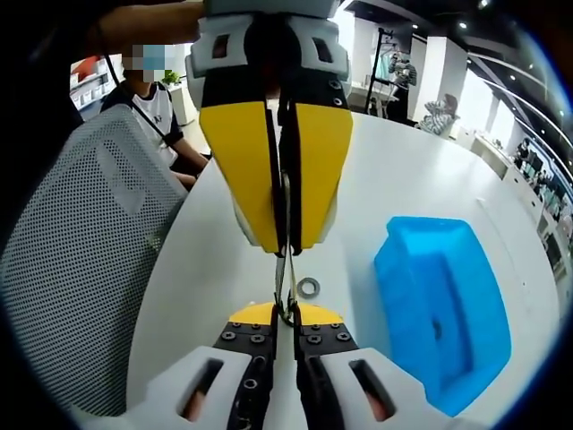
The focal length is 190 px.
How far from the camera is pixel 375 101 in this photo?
1715 mm

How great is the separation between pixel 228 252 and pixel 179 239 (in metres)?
0.060

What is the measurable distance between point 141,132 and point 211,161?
13.7 cm

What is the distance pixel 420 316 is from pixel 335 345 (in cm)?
7.0

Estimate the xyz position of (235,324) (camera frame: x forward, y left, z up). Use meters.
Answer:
(0.080, 0.026, -0.052)

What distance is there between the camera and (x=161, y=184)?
7.65 inches

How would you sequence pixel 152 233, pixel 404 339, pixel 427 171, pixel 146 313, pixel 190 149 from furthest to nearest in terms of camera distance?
pixel 190 149, pixel 427 171, pixel 152 233, pixel 146 313, pixel 404 339

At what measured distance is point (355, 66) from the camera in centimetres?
261.1

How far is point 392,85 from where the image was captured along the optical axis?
4.041ft

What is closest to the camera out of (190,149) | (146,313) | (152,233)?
(146,313)

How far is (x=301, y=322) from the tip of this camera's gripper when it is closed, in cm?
4.0

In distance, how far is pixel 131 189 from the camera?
0.510ft

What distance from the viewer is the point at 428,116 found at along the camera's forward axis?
4.698 feet

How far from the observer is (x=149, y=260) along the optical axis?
6.66 inches

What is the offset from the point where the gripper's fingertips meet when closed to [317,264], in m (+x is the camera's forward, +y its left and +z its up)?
(0.041, -0.023, 0.021)

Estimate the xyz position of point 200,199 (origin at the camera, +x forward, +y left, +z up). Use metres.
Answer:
(0.219, 0.110, 0.025)

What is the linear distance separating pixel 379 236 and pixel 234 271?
155mm

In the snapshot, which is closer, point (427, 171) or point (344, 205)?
point (344, 205)

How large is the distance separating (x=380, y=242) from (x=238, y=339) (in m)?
0.172

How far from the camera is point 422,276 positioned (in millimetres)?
153

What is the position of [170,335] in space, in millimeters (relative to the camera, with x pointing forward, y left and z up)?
(109, 94, -94)

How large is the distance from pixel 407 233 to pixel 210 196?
8.76 inches

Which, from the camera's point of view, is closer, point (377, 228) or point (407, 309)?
point (407, 309)

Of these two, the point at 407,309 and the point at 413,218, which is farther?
the point at 413,218

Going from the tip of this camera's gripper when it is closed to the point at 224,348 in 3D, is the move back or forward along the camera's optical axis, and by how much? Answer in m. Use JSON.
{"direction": "back", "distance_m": 0.066}

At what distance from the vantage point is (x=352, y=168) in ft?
0.936

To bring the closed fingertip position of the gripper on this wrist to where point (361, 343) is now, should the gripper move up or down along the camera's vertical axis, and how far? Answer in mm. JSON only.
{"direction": "down", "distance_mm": 35}
